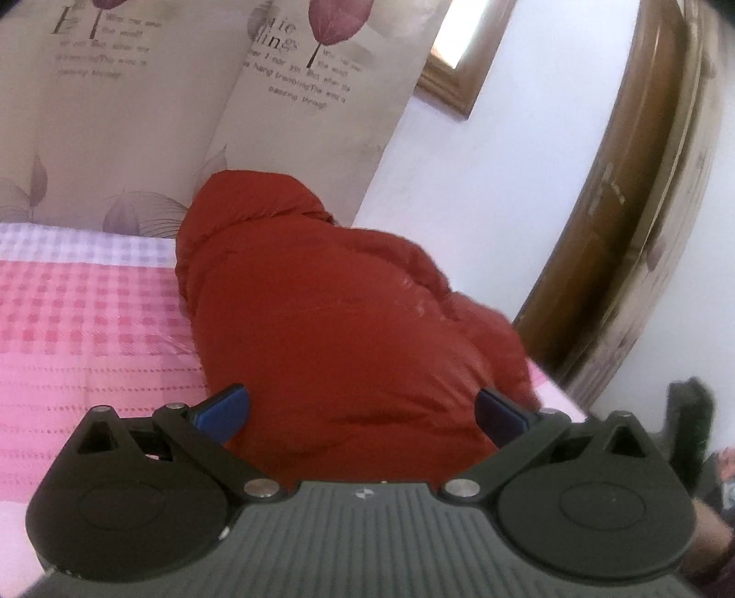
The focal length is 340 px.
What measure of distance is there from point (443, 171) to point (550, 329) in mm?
811

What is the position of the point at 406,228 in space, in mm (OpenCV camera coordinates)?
(70, -142, 598)

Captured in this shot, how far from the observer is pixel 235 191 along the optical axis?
0.947 feet

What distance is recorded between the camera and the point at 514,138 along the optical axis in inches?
22.88

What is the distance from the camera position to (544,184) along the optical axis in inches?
27.39

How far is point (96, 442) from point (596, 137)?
104.5 centimetres

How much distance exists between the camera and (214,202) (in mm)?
288

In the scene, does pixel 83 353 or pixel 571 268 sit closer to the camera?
pixel 83 353

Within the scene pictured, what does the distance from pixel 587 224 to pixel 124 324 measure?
1098mm

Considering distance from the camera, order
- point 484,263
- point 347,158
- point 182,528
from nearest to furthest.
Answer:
1. point 182,528
2. point 347,158
3. point 484,263

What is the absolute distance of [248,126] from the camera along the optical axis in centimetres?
35.8

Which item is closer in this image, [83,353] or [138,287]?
[83,353]

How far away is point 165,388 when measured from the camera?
221mm

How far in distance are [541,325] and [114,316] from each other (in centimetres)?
114.9

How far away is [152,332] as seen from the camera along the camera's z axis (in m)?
0.261

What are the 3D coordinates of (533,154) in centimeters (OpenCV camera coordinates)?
(35.9, -33.3, 62.8)

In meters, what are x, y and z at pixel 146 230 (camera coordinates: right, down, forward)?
(-0.294, -0.105, 0.382)

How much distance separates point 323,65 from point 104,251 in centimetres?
35.0

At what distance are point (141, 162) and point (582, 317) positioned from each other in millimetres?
1407

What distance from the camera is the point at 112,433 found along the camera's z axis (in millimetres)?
64

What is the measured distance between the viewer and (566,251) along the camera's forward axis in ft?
2.906

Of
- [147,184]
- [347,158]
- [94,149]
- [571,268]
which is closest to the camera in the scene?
[94,149]

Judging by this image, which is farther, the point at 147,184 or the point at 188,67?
the point at 147,184
